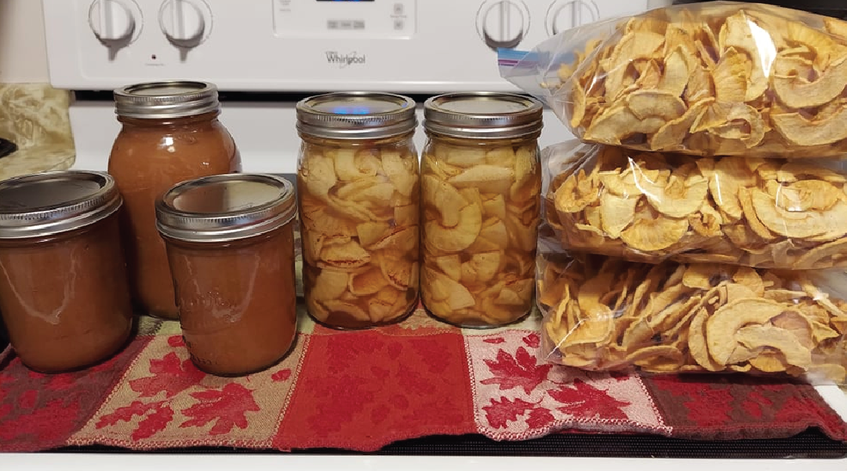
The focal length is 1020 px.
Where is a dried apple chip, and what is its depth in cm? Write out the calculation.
Location: (654, 233)
Edge pixels: (621, 238), (688, 227)
Size in the image = sqrt((688 - 621)^2 + (238 - 227)^2) = 68 px
Actual size ≈ 4.3 cm
Depth = focal length * actual size / size in the image = 1020 * 4.3 / 68 = 64.5 cm
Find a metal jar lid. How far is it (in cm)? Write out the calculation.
Location: (225, 207)
Edge pixels: (156, 216), (293, 199)
Size in the image = sqrt((293 - 156)^2 + (216 - 199)^2) = 138 px
Actual size ≈ 9.2 cm
Depth = focal length * actual size / size in the image = 1020 * 9.2 / 138 = 68.0 cm
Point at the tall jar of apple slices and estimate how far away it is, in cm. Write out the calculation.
Location: (359, 207)
Edge pixels: (356, 93), (362, 328)
Size in the image = sqrt((362 - 356)^2 + (328 - 93)^2) = 235 px
Actual size ≈ 16.9 cm
Depth = focal length * actual size / size in the image = 1020 * 16.9 / 235 = 73.4 cm
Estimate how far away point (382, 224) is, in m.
0.73
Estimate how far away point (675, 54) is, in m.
0.63
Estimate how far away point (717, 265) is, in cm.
66.6
